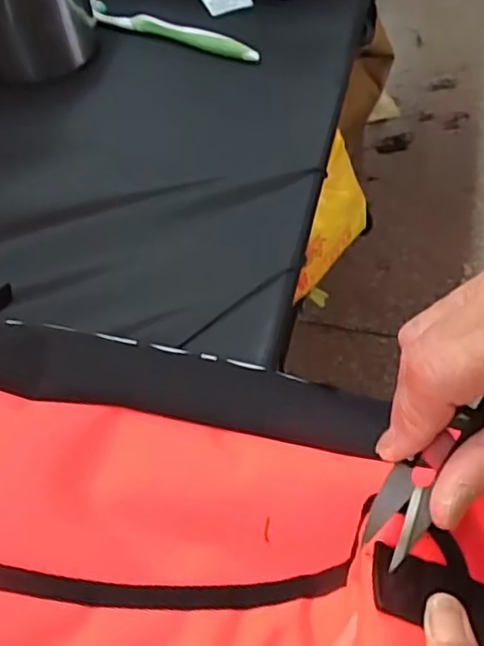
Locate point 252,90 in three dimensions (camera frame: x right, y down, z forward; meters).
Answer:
(0.008, -0.182, 0.509)

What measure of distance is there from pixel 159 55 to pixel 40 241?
0.727ft

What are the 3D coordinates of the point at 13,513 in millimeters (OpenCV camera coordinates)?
(-100, 84, 284)

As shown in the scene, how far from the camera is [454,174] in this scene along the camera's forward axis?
1.478 meters

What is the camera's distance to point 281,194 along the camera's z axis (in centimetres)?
43.2

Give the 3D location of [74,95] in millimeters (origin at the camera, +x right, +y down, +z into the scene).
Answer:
(-129, -175, 504)

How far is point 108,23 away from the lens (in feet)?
1.850

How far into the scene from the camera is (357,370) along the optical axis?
1.191 metres

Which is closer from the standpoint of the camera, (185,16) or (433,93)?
(185,16)

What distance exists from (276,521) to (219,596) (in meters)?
0.041

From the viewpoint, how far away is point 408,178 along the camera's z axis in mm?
1470

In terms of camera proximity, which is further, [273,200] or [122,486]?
[273,200]

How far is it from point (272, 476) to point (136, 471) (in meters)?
0.064

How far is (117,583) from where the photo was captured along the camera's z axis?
10.92 inches

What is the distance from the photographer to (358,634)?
234 millimetres

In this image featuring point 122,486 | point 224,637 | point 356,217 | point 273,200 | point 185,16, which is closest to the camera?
point 224,637

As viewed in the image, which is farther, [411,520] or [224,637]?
[224,637]

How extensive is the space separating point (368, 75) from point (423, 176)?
0.476m

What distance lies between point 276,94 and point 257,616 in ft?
1.243

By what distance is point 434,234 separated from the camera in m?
1.373

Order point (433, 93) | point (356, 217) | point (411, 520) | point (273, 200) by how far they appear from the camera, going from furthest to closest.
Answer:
point (433, 93) > point (356, 217) > point (273, 200) > point (411, 520)

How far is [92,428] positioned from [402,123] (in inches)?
57.65

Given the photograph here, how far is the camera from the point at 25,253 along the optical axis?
41.5cm
